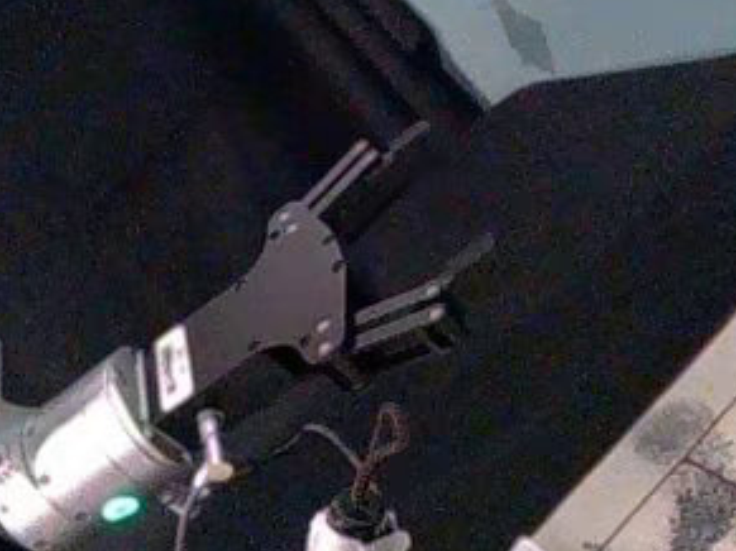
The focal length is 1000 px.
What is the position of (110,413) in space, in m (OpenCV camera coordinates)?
(-0.099, 0.053, 0.375)

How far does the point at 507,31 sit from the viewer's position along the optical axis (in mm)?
795

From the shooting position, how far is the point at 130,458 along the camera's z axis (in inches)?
14.78

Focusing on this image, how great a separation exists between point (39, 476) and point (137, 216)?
0.523 metres

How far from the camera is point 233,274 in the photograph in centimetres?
91.2

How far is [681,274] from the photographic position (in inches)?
17.68

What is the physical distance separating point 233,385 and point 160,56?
1.887ft

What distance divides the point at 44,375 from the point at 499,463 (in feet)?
1.802

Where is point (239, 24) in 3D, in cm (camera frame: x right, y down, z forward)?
(-11.6, -22.6, 88.8)

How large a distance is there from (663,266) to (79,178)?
566 millimetres

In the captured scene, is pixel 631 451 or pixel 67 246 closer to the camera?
pixel 631 451

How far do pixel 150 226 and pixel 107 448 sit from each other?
0.532 metres

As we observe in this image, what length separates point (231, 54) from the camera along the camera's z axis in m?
0.891

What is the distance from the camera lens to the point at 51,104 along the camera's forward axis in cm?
85.5

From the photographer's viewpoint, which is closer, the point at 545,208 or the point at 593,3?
the point at 545,208

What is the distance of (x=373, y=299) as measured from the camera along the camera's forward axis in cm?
35.6

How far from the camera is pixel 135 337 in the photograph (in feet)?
2.927

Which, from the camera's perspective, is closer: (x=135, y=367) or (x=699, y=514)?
(x=699, y=514)

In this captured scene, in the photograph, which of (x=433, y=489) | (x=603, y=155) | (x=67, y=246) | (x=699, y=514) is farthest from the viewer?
(x=67, y=246)

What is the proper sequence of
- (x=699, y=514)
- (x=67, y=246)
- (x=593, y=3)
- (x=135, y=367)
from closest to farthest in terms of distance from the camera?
(x=699, y=514) → (x=135, y=367) → (x=593, y=3) → (x=67, y=246)

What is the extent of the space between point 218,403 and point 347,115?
1.898 feet

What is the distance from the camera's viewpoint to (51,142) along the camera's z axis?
2.813 ft

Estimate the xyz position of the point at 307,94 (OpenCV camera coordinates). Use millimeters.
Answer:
(-56, -166, 910)
